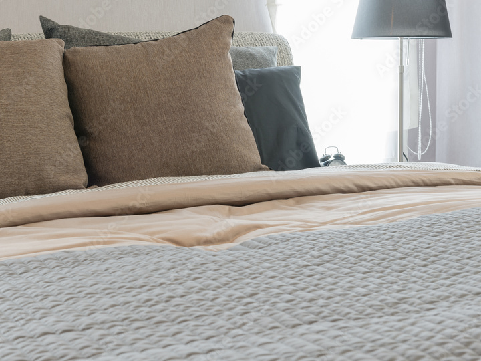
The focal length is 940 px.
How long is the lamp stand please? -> ~39 centimetres
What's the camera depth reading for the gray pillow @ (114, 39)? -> ~243 centimetres
